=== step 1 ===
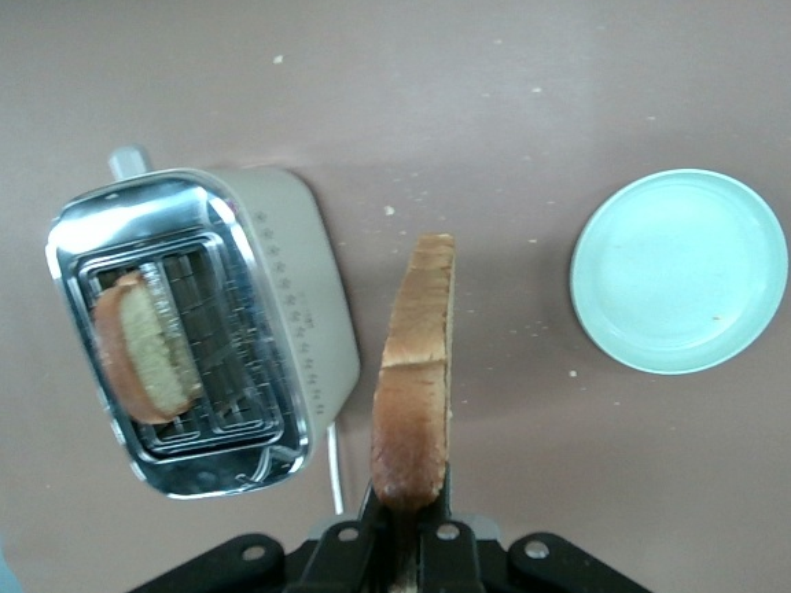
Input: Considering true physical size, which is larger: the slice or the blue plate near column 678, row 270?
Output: blue plate
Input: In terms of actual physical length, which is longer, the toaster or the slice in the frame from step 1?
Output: toaster
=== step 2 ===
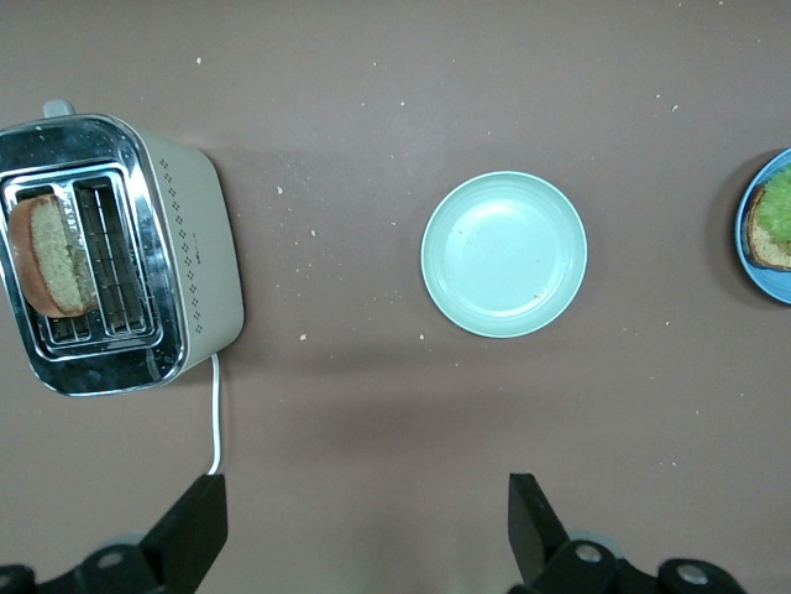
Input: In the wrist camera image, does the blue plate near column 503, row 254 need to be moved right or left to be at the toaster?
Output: left
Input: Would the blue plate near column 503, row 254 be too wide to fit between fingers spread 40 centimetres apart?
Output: No
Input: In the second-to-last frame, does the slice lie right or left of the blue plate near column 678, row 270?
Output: left
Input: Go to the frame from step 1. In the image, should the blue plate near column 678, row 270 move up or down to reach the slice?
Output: down
